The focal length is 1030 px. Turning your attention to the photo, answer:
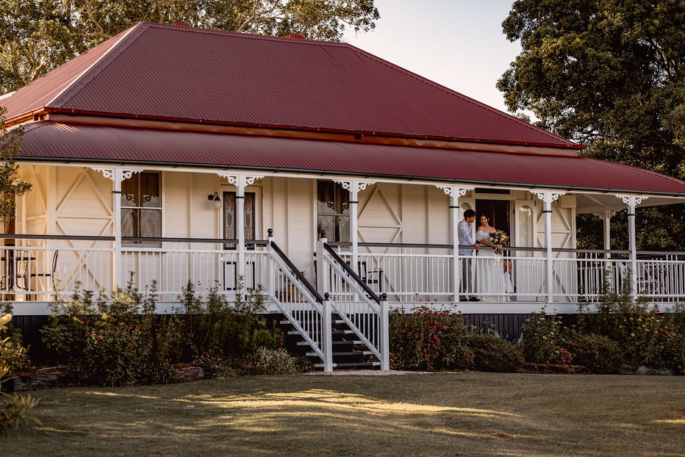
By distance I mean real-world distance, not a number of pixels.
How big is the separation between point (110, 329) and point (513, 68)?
23.7 metres

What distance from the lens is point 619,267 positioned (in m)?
21.0

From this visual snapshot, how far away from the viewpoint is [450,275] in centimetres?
2021

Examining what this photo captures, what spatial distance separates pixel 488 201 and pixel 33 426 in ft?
46.2

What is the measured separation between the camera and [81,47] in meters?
35.7

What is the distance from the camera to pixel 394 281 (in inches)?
780

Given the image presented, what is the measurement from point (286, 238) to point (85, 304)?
606 centimetres

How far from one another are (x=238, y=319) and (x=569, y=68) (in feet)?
67.3

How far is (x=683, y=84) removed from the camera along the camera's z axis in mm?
31356

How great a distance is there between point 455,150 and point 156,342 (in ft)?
30.8

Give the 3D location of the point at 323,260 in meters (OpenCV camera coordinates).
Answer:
(-0.35, 0.57, 18.26)

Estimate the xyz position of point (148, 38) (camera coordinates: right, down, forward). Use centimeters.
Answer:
(-442, -434, 2343)

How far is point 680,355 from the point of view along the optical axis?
62.2ft

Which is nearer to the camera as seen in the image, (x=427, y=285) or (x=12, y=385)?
(x=12, y=385)

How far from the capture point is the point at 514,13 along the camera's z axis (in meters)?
35.9

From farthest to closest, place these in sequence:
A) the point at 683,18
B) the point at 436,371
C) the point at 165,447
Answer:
the point at 683,18 > the point at 436,371 > the point at 165,447

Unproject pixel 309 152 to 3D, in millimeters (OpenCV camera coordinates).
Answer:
(-626, -1456, 19653)

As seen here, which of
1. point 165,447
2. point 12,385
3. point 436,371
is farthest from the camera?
point 436,371

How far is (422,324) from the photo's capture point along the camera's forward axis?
17.6m

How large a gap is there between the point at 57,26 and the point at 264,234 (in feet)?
55.9

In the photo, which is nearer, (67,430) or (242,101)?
(67,430)

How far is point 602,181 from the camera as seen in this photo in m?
21.4
